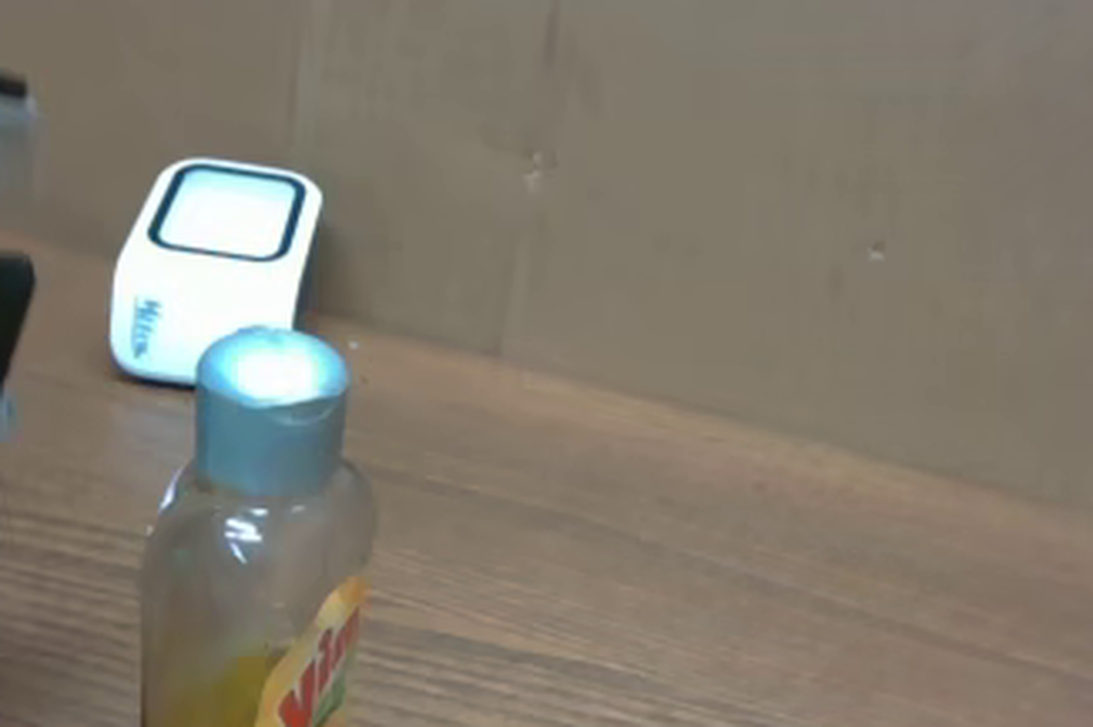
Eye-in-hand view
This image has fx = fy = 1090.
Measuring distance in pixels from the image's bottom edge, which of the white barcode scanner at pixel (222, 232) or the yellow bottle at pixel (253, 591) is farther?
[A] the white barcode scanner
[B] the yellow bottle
[A] the white barcode scanner
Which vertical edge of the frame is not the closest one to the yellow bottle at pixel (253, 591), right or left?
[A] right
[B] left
[A] right
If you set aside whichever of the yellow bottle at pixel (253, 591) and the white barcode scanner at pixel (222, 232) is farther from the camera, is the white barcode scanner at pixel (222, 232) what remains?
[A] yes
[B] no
[B] no
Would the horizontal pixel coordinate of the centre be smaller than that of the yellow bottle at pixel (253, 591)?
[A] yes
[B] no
[B] no
